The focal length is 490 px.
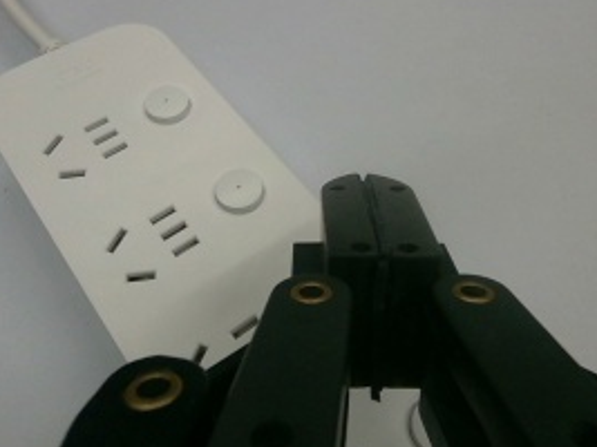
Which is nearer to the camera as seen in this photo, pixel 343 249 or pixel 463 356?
pixel 463 356

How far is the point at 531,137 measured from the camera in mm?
196

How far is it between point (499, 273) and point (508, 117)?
0.246 ft

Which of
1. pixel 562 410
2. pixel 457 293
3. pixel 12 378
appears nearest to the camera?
pixel 562 410

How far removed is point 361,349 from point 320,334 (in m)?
0.02

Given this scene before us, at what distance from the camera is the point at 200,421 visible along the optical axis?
6.0 cm

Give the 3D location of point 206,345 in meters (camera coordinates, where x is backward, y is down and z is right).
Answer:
(-0.125, 0.031, -0.023)

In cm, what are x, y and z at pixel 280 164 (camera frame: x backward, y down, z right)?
(-15.4, -1.9, -0.5)

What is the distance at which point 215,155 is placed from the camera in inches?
6.11

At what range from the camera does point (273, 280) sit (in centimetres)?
13.4

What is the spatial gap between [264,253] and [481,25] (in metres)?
0.17

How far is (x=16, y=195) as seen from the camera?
7.21 inches

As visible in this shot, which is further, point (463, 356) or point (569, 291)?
point (569, 291)

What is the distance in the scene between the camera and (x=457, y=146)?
0.19 meters

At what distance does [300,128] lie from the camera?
20.0 cm

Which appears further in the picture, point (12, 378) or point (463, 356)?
point (12, 378)

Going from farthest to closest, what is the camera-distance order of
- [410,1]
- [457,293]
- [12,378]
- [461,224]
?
[410,1]
[461,224]
[12,378]
[457,293]

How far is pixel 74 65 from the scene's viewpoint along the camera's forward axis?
17.3 cm

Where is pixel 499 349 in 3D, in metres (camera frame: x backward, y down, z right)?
(-0.064, 0.017, 0.027)

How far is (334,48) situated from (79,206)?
136 mm

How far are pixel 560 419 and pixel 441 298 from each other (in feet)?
0.09

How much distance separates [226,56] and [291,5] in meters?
0.05

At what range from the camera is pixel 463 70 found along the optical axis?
216 millimetres
